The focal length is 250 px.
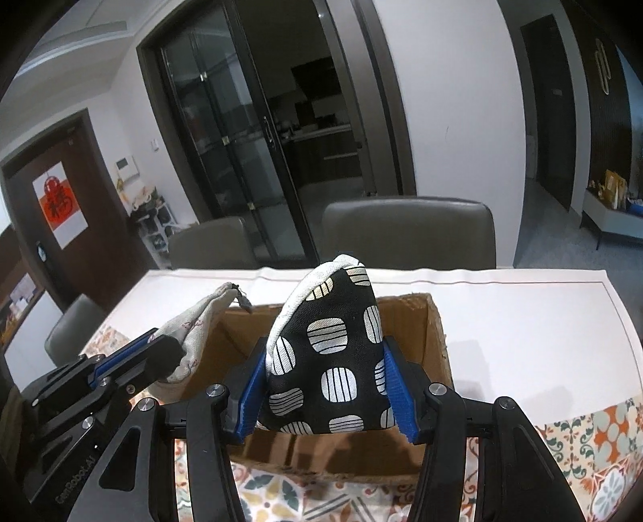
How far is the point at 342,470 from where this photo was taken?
21.2 centimetres

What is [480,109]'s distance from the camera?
73.6cm

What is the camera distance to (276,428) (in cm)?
10.2

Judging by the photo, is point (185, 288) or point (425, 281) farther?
point (185, 288)

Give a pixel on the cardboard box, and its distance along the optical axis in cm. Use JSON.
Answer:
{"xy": [436, 341], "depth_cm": 17.3}

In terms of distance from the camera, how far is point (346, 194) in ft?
9.073

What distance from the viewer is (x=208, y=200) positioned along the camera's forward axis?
1692mm

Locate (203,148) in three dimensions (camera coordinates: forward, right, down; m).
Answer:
(1.410, -0.848, -0.895)

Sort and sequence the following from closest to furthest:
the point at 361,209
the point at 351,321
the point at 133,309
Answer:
the point at 351,321
the point at 361,209
the point at 133,309

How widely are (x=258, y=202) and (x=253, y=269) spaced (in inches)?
45.23

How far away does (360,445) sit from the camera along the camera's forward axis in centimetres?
23.3

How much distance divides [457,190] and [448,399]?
1233 mm

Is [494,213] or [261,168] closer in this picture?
[494,213]

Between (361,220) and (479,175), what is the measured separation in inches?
34.51

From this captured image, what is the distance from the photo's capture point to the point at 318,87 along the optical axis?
2.617 metres

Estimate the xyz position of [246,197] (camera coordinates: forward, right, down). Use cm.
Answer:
(159.1, -54.0, -54.7)

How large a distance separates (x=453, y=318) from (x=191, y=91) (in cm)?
185.4

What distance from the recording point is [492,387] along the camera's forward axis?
0.237 meters
